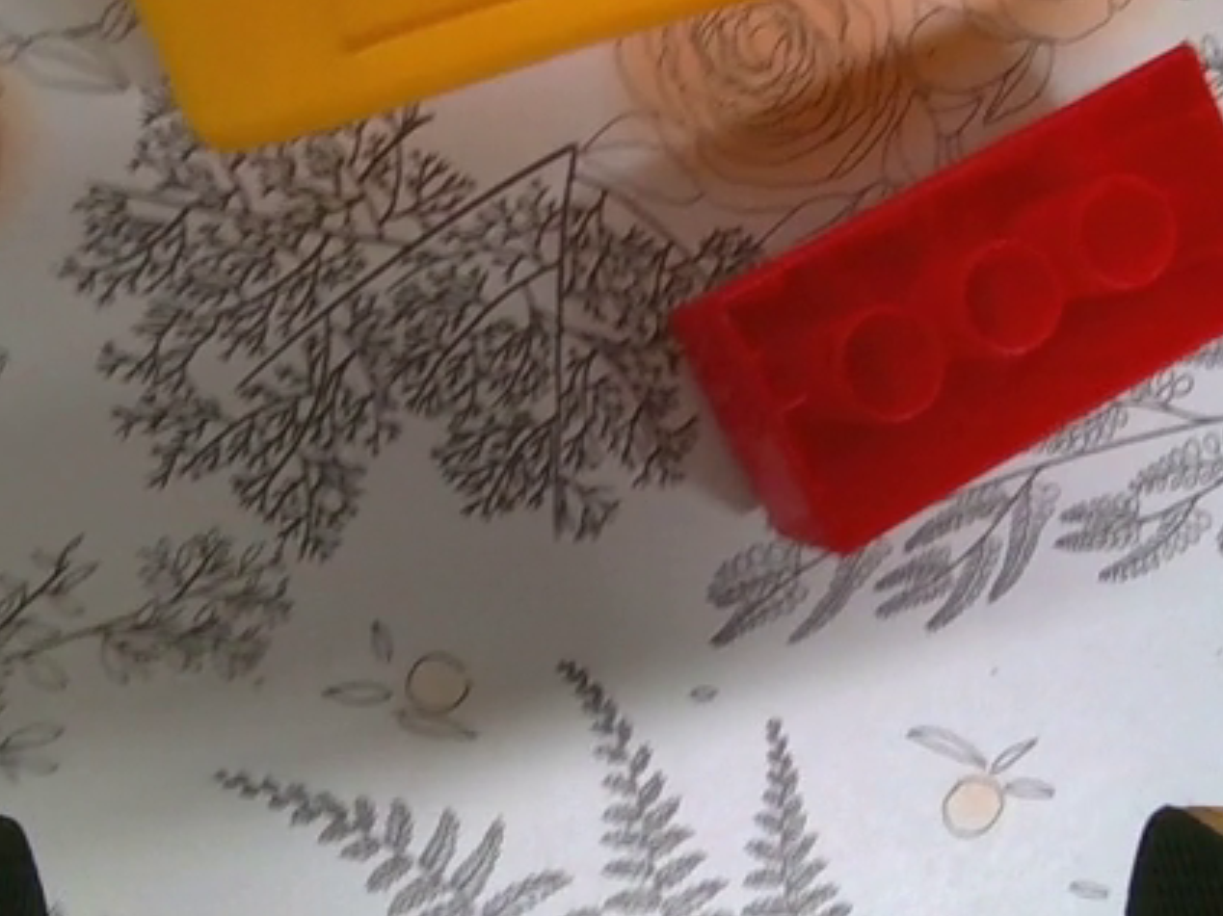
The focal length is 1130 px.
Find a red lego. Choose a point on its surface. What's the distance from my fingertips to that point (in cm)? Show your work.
Where the fingertips would meet: pixel (583, 867), depth ≈ 9.4 cm
Red lego: pixel (984, 293), depth ≈ 12.5 cm
Ahead = object depth - fingertip depth = 12.5 - 9.4 = 3.1 cm
Right of the fingertips ≈ 4.5 cm
Down from the fingertips ≈ -5.2 cm
Distance = √(ahead² + right² + down²) = √(3.1² + 4.5² + (-5.2)²) = 7.5 cm
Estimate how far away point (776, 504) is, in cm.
13.4
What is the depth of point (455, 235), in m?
0.137
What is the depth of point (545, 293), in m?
0.139
